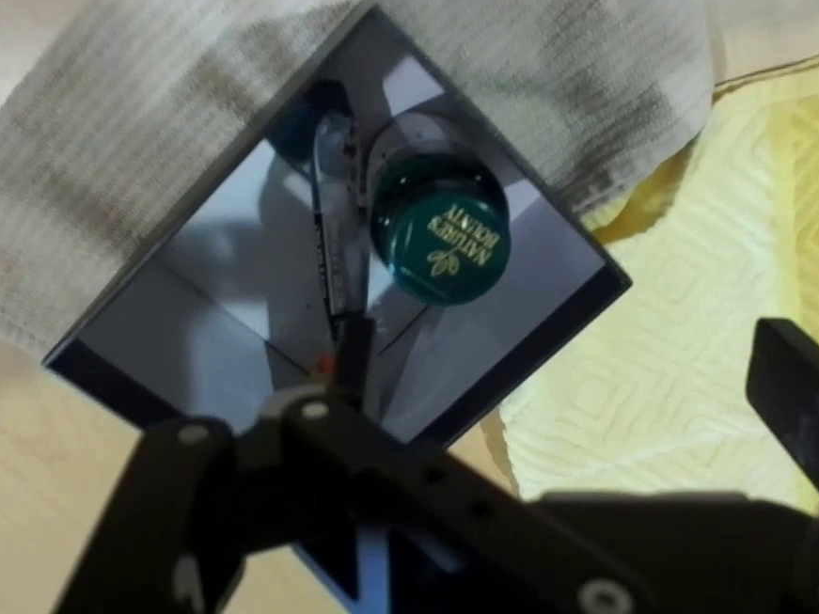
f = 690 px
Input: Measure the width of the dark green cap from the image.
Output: 3.9 cm
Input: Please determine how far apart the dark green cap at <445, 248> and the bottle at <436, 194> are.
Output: 1.8 cm
